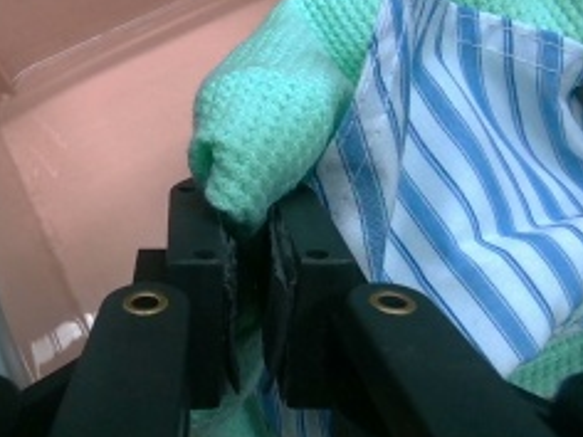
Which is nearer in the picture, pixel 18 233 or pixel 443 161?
pixel 443 161

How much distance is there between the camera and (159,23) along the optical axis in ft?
0.85

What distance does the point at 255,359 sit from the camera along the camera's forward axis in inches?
4.04

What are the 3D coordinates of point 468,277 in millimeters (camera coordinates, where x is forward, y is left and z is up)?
(104, -31, -11)

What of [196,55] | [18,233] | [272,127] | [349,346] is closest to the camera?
[349,346]

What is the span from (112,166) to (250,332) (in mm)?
144

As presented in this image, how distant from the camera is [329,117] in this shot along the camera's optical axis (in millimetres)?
102

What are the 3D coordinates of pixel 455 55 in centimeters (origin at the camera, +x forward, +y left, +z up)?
(11.4, -3.2, 3.2)

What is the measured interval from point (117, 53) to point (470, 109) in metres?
0.19

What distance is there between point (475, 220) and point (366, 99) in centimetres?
3.1

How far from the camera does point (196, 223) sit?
3.63 inches

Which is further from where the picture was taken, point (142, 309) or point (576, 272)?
point (576, 272)

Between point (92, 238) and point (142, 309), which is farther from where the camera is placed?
point (92, 238)

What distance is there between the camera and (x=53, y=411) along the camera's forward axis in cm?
6.5

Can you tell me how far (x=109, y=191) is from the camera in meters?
0.21

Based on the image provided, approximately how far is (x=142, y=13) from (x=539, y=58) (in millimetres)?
200

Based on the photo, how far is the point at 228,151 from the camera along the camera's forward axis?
92 millimetres

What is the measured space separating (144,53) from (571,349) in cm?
20.6

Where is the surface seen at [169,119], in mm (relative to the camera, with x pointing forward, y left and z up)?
(233, 54, 44)

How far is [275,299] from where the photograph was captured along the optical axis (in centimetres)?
8.9

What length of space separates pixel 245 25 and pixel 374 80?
17.4 cm

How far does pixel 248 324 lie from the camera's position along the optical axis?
0.10m

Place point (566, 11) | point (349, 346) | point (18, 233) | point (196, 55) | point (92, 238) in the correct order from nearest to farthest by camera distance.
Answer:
point (349, 346), point (566, 11), point (18, 233), point (92, 238), point (196, 55)
